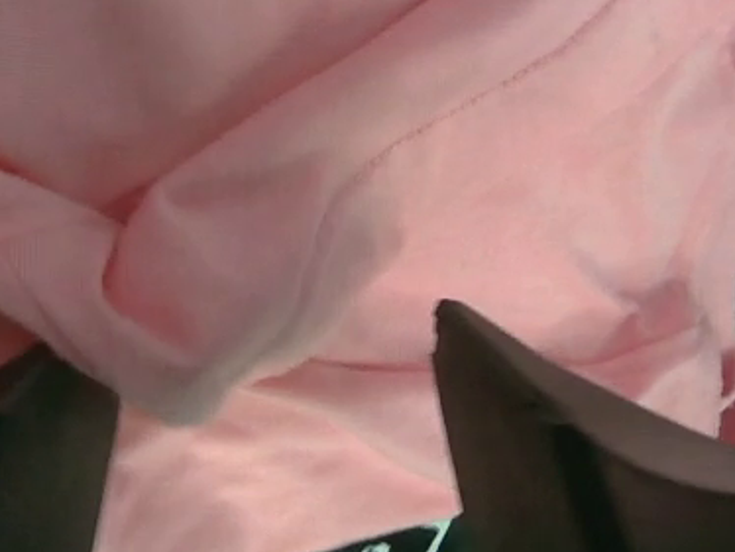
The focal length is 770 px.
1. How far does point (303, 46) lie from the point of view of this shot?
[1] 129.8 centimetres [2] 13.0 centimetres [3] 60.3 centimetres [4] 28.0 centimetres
[2]
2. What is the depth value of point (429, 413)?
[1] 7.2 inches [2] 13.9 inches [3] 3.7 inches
[1]
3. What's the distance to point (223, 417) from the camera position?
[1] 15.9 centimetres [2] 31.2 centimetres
[1]
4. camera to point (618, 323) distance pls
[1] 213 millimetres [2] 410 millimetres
[1]
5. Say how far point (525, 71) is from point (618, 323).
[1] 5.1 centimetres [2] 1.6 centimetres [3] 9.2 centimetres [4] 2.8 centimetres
[3]
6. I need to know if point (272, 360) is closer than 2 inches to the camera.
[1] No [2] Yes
[1]
